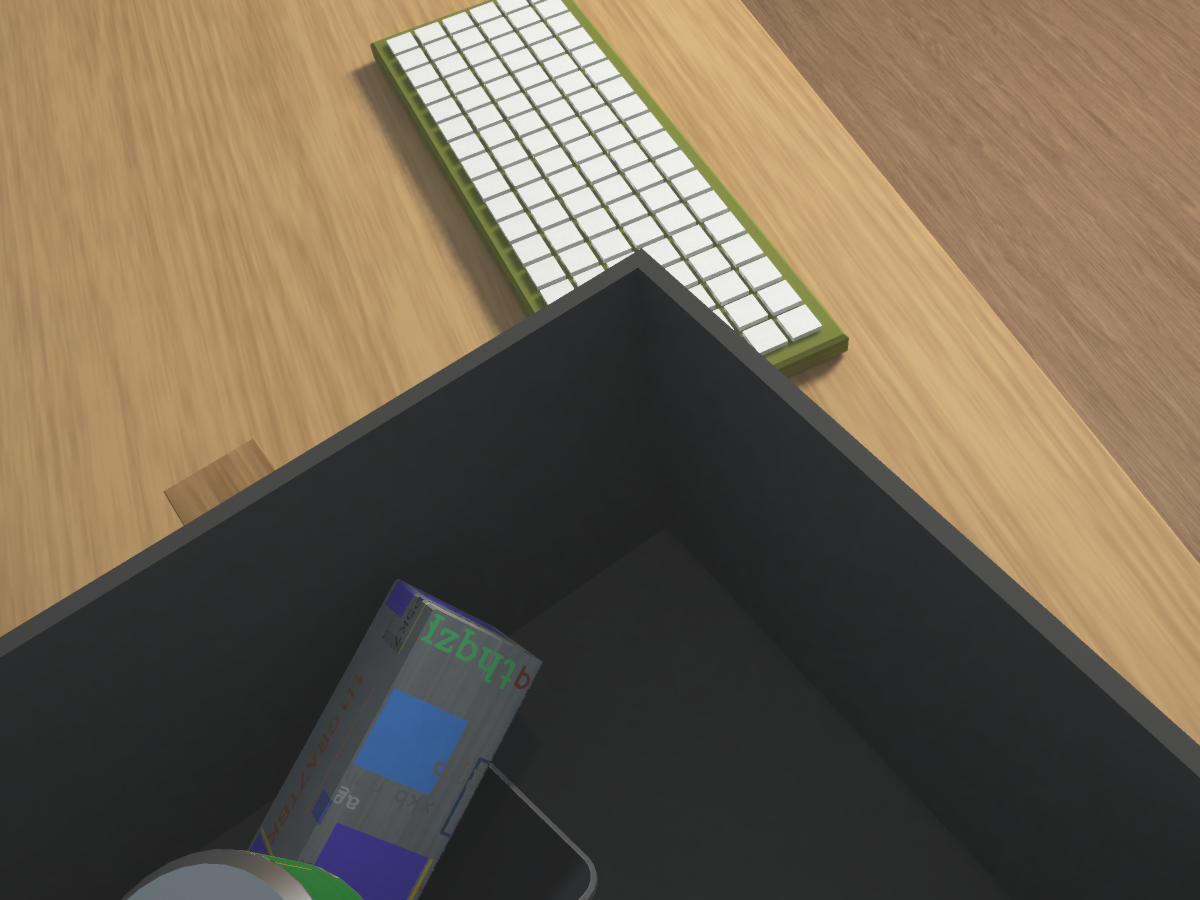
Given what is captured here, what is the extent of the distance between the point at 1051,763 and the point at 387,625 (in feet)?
0.689

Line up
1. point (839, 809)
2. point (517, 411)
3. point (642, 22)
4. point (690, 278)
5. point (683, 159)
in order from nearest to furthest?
point (517, 411) < point (839, 809) < point (690, 278) < point (683, 159) < point (642, 22)

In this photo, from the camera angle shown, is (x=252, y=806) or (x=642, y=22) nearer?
(x=252, y=806)

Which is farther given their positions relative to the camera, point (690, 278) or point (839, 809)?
point (690, 278)

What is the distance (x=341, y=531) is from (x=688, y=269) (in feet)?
0.901

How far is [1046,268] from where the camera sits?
5.549 ft

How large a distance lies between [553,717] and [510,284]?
24.2 cm

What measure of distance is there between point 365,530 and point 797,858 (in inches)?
7.98

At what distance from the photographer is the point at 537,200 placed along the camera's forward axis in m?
0.633

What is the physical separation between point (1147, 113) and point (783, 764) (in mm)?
1746

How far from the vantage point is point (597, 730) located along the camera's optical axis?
1.543ft

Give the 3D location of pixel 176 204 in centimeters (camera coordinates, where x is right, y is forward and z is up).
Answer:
(-25.2, 68.9, 14.6)

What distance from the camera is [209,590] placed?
0.361 m

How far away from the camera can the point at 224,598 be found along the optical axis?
1.207 ft

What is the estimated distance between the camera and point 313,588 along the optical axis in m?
0.393

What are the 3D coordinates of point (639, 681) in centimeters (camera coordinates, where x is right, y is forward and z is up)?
(1.6, 48.1, -9.6)

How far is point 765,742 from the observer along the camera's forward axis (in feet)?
1.510

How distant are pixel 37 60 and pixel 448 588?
1.873 feet

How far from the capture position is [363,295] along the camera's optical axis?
62.9cm

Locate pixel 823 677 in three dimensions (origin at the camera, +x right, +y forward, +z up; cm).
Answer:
(8.8, 45.7, -9.0)

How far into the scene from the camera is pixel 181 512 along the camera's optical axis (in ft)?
1.648

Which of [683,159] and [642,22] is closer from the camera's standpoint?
[683,159]

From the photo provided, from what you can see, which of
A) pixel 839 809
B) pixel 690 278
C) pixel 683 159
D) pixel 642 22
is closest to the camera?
pixel 839 809
